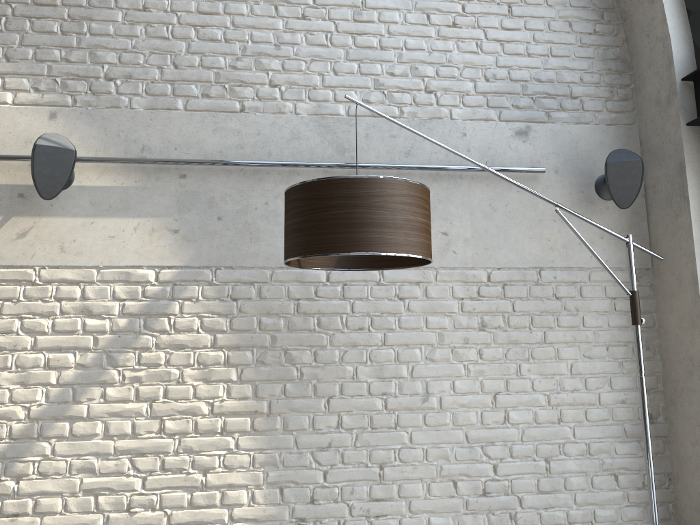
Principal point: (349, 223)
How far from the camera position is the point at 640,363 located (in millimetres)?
2702

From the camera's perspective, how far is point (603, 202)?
10.6 ft

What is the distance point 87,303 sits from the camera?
9.25ft

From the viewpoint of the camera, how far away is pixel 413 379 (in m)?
2.95

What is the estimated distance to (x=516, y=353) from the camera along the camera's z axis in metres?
3.03

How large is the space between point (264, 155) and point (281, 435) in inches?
53.3

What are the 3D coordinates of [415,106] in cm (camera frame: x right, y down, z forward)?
(35, -61, 320)

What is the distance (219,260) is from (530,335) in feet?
5.23

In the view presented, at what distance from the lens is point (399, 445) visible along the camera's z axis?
9.45 feet

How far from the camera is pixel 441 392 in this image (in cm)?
295

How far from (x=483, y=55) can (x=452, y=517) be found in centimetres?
236

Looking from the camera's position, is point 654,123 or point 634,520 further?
point 654,123

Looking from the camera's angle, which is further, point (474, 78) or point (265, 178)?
point (474, 78)

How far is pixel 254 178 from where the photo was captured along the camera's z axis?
9.90ft

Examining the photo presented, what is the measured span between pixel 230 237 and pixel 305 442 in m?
1.04

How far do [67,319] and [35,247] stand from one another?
37cm

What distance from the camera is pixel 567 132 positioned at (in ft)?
10.7

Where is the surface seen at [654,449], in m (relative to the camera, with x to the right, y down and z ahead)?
(1.52, 1.13, 3.02)

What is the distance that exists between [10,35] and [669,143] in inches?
132

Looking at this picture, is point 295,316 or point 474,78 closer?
point 295,316

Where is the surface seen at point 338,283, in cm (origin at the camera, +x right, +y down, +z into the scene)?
(-6, 30, 298)

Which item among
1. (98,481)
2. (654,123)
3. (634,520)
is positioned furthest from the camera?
(654,123)

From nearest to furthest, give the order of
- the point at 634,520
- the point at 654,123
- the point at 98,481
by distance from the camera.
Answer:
the point at 98,481 → the point at 634,520 → the point at 654,123
